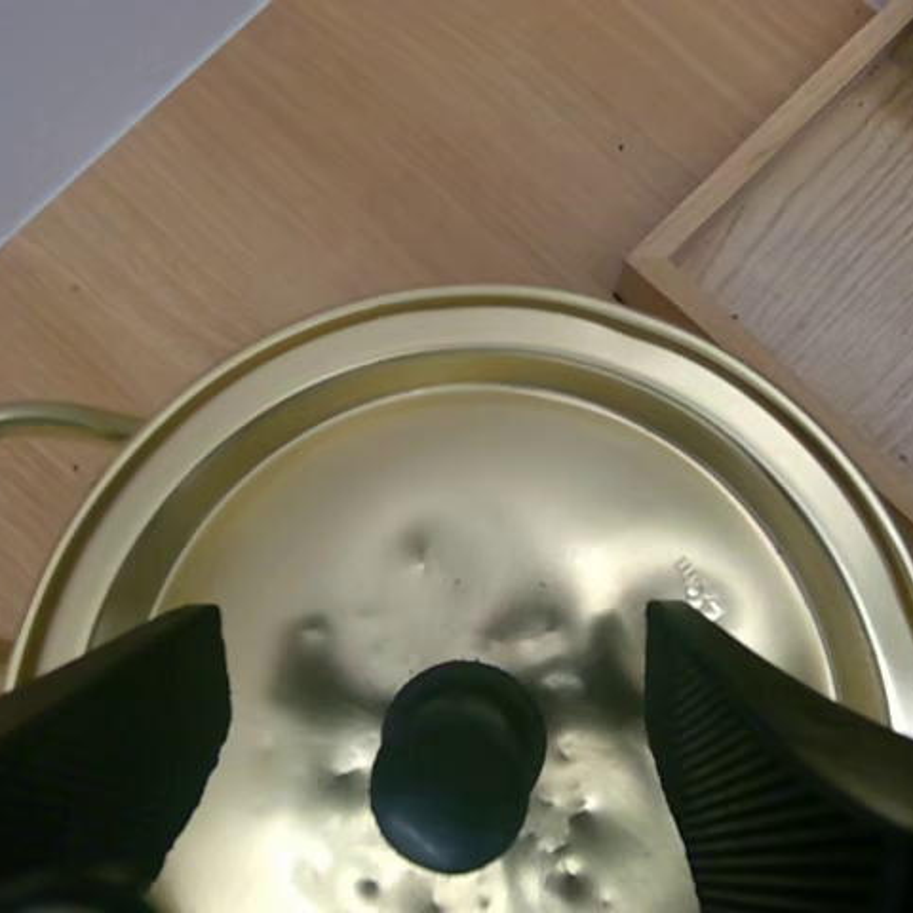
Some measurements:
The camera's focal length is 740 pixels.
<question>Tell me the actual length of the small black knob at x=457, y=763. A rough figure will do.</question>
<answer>around 33 mm</answer>
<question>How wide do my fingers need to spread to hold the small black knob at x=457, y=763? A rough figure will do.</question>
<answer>around 23 mm</answer>
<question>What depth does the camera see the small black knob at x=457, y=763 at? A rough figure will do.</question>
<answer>around 103 mm</answer>
